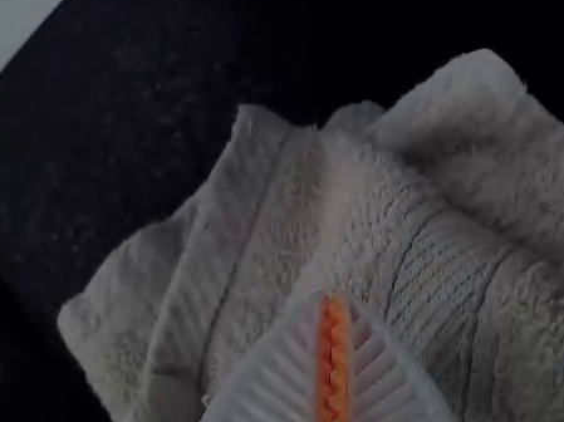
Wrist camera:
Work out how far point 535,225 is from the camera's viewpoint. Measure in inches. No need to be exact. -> Approximately 6 in.
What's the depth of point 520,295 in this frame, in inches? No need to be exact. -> Approximately 5 in.
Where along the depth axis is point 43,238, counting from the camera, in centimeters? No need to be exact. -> Approximately 30 cm.
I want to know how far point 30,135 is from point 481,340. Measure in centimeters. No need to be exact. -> Approximately 29 cm.
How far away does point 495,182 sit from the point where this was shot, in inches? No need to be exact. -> Approximately 7 in.
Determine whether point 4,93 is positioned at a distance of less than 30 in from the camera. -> Yes.
